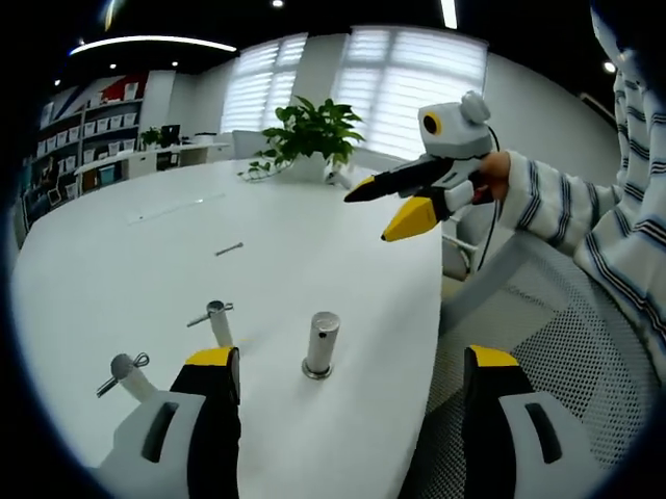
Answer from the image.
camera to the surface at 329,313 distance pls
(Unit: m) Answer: 0.153m
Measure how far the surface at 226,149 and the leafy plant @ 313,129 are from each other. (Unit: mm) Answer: 2745mm
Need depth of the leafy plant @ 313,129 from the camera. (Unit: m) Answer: 0.692m
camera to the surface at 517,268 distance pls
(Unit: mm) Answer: 219mm
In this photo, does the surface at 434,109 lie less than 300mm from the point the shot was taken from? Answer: yep
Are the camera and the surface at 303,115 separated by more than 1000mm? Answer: nope
